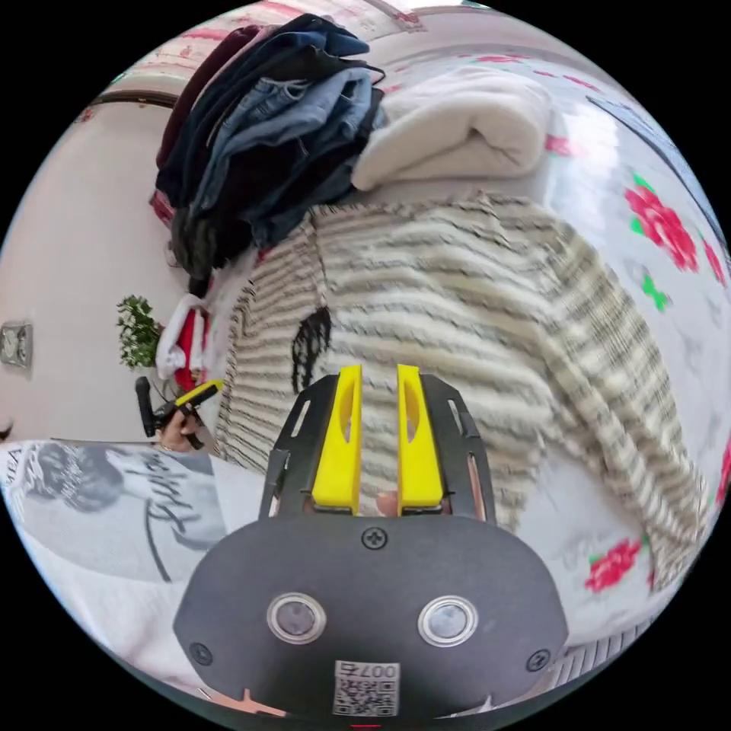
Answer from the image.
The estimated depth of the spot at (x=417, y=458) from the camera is 69 millimetres.
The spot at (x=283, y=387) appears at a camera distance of 334 millimetres.
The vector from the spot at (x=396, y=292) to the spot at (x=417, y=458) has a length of 188 millimetres.
